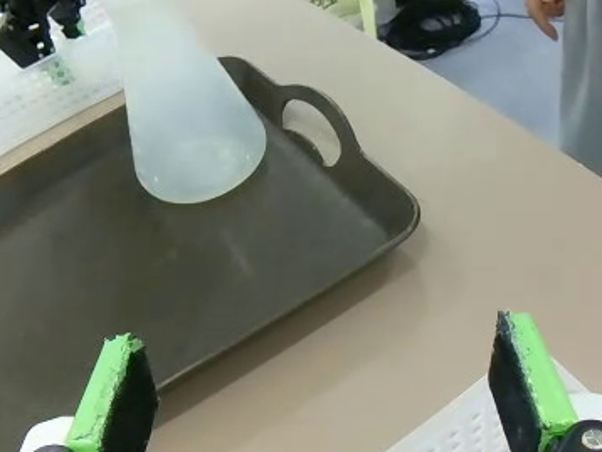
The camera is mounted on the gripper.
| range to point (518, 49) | 196.1 cm |
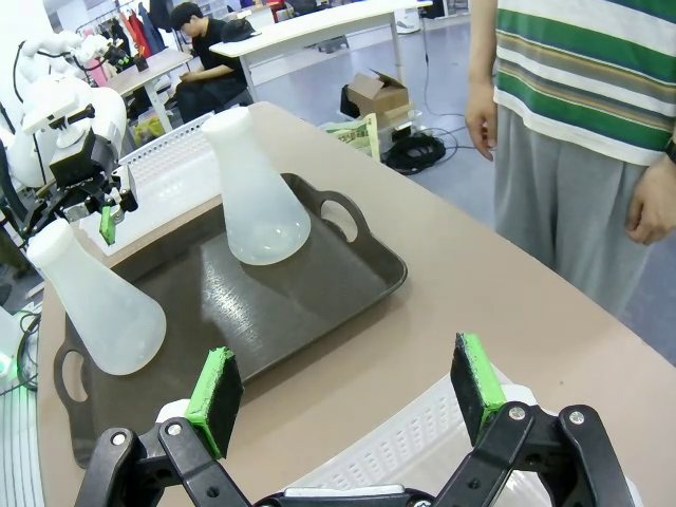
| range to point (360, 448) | 21.2 cm |
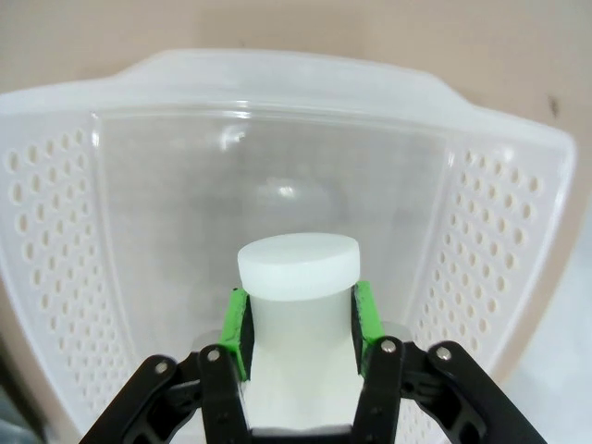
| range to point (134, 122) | 14.4 cm |
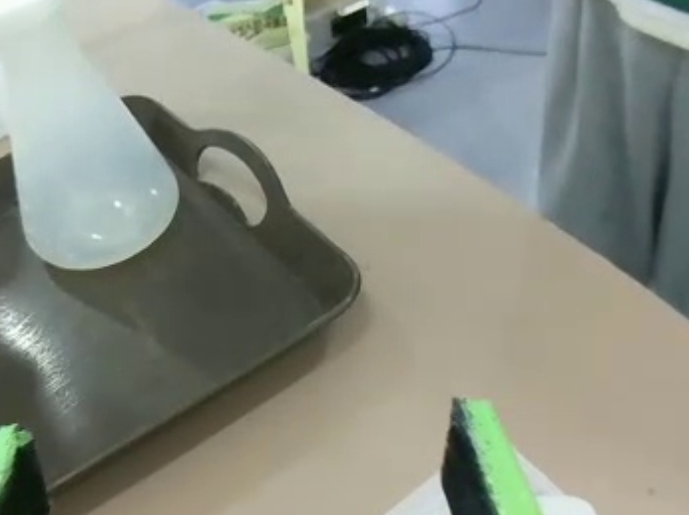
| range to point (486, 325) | 37.7 cm |
